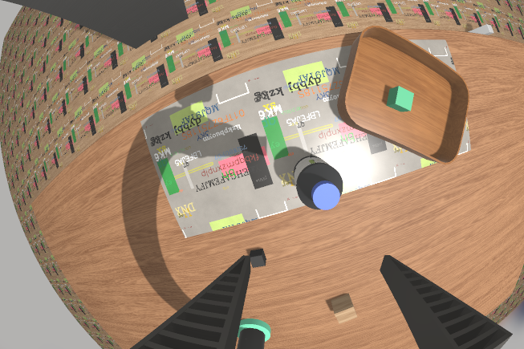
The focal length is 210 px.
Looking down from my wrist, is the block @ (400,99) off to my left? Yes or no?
No.

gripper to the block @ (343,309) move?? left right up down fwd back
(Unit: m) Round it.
Right by 0.11 m, down by 0.28 m and forward by 0.20 m.

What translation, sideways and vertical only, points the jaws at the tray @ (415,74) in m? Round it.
Right by 0.22 m and up by 0.20 m.

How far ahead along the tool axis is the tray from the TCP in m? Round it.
Approx. 0.24 m.

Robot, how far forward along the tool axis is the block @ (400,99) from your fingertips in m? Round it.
Approx. 0.21 m.

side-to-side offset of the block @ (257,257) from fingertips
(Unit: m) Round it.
Left by 0.06 m.

